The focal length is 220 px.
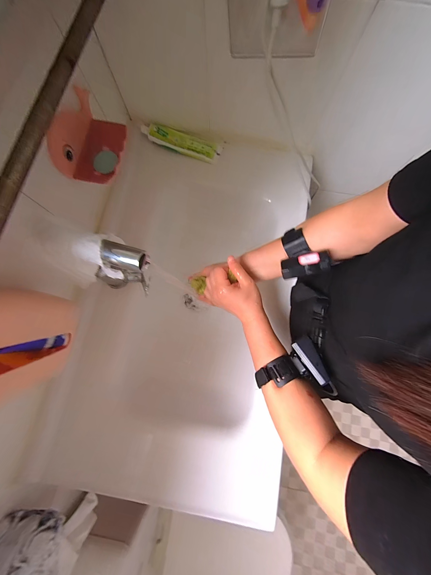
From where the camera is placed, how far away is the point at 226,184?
0.55m

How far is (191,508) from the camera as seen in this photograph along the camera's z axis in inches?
16.15

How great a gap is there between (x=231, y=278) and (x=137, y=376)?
1.254 ft

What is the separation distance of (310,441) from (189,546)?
35.83 inches

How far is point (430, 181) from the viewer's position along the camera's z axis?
9.13 inches

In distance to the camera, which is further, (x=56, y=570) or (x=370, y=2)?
(x=56, y=570)

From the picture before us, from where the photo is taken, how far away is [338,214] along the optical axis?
1.044ft

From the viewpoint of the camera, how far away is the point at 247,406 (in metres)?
0.48

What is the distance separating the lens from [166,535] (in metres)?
0.78

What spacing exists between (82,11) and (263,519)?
0.81 m

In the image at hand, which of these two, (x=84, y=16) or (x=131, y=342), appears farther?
(x=131, y=342)

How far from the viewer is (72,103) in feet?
1.21

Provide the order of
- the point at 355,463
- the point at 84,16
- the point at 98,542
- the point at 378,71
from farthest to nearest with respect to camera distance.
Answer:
the point at 98,542
the point at 378,71
the point at 84,16
the point at 355,463

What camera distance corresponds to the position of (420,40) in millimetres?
341

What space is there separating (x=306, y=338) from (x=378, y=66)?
0.50m

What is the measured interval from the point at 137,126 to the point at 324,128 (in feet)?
1.50

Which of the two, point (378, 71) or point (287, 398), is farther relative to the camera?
point (378, 71)

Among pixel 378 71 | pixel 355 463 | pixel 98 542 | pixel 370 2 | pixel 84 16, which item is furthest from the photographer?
pixel 98 542

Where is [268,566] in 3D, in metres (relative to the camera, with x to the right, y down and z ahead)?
(0.197, 1.028, 0.832)

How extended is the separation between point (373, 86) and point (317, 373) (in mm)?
552

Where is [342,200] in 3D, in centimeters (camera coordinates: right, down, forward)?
(39.9, -27.6, 67.8)

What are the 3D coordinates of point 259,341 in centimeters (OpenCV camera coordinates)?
(7.1, 8.6, 35.3)

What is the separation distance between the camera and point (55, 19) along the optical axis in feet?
1.04
